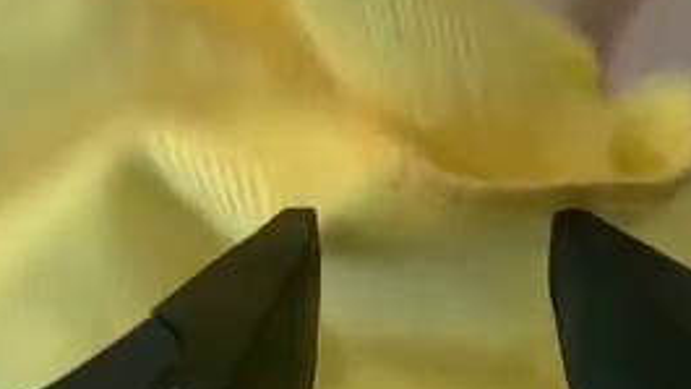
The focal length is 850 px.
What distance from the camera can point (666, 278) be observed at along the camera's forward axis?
0.084 m

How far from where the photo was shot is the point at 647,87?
24.2 cm

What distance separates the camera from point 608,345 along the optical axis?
8.7 cm

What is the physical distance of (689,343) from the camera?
0.233ft

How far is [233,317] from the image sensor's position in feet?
0.247
